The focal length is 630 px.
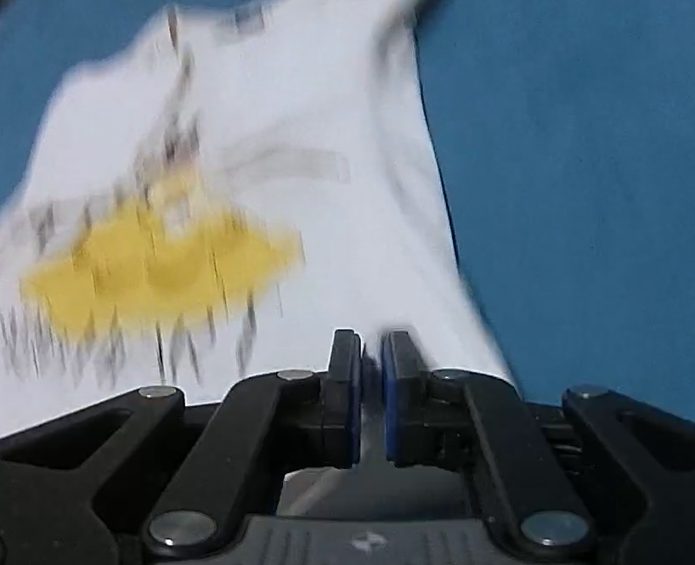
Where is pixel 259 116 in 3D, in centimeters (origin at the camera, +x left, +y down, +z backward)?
(7.0, -13.0, -48.9)

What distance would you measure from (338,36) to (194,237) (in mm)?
218

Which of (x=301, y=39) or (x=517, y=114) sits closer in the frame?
(x=517, y=114)

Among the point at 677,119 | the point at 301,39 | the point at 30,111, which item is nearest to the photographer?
the point at 677,119

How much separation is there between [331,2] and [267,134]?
0.177 metres

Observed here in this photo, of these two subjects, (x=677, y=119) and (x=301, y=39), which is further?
(x=301, y=39)

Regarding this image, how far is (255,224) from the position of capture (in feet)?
1.387

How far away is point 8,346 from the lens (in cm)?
46.0

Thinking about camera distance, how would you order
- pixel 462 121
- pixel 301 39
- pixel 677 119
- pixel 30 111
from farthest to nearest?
1. pixel 30 111
2. pixel 301 39
3. pixel 462 121
4. pixel 677 119

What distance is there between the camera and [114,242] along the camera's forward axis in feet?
1.563

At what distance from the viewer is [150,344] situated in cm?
39.8

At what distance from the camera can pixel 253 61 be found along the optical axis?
0.552 meters

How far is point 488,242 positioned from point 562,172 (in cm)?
6.4

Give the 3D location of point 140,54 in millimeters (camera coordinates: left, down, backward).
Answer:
(232, -248, -649)

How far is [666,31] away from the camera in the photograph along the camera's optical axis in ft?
1.270

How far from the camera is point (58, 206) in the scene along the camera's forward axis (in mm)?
543

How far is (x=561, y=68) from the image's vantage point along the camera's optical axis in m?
0.410

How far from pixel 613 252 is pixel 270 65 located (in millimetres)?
349

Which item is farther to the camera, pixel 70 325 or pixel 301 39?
pixel 301 39

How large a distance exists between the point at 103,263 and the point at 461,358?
294mm

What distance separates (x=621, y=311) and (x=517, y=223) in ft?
0.281

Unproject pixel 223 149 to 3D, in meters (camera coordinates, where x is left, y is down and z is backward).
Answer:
(0.097, -0.103, -0.482)

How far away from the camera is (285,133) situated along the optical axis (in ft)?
1.498
